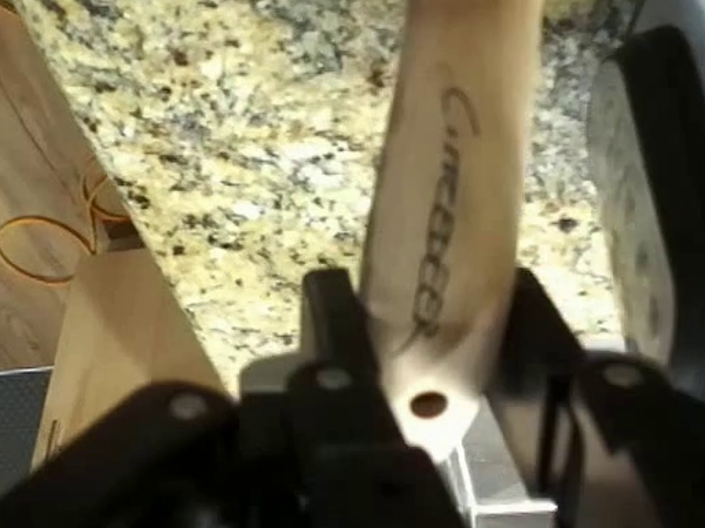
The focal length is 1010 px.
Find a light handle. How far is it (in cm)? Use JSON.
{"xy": [467, 51], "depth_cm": 14.5}
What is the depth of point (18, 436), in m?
2.525
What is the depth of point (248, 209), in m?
0.445
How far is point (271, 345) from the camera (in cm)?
52.9
